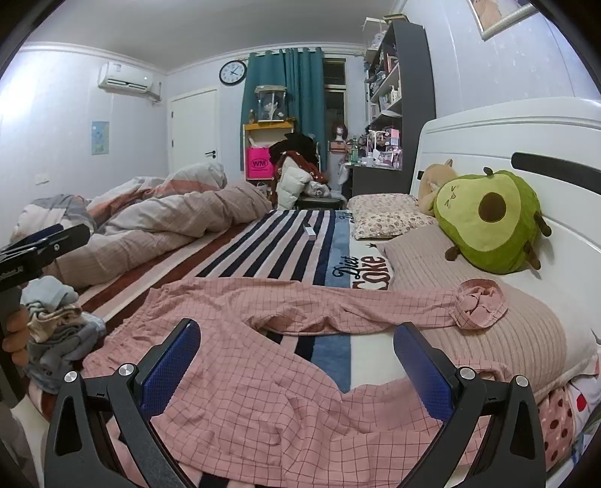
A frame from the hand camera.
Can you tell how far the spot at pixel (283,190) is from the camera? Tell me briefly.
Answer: The estimated depth of the spot at pixel (283,190) from the camera is 205.1 cm.
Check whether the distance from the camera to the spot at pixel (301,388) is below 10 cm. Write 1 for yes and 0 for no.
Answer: 0
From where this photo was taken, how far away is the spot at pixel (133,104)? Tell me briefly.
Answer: The spot at pixel (133,104) has a depth from the camera of 203.7 cm.
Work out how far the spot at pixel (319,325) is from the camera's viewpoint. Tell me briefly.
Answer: Along the camera's viewing axis, the spot at pixel (319,325) is 42.6 cm out.
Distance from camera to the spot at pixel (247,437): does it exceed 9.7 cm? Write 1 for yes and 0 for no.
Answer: 1
